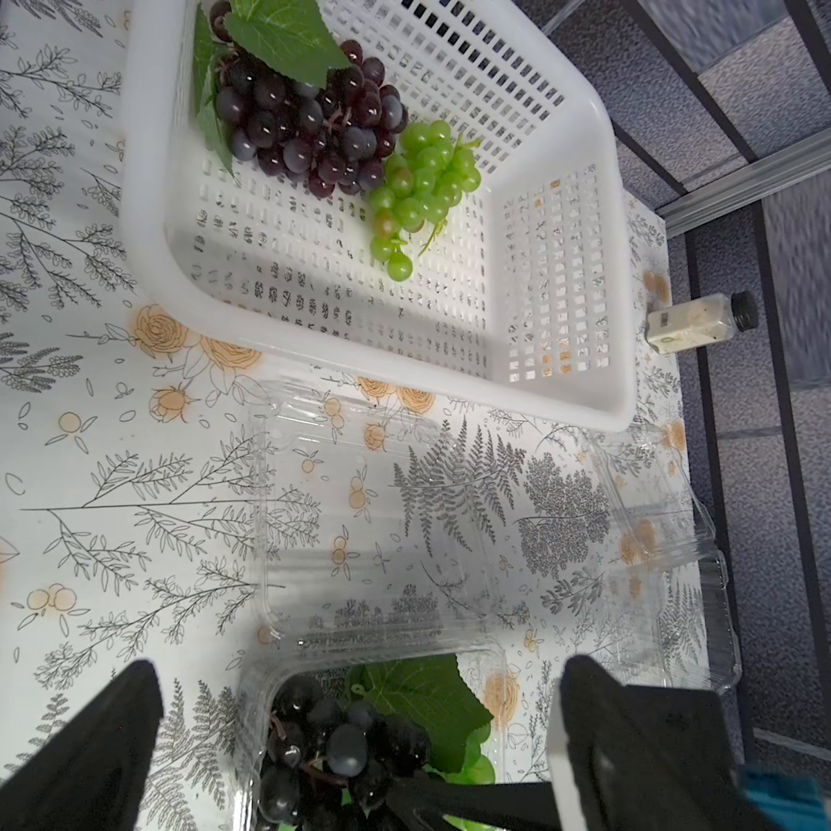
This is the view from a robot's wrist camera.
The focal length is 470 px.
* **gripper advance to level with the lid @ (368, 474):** 21.0 centimetres
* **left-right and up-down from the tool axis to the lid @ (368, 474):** right by 1.0 centimetres; down by 9.5 centimetres
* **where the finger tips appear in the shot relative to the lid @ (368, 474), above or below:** below
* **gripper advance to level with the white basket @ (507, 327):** 33.6 centimetres
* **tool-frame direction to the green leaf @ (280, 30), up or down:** up
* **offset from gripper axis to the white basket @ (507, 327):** right by 13.5 centimetres; down by 3.5 centimetres
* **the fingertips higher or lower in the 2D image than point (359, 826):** higher
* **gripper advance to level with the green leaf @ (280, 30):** 25.9 centimetres
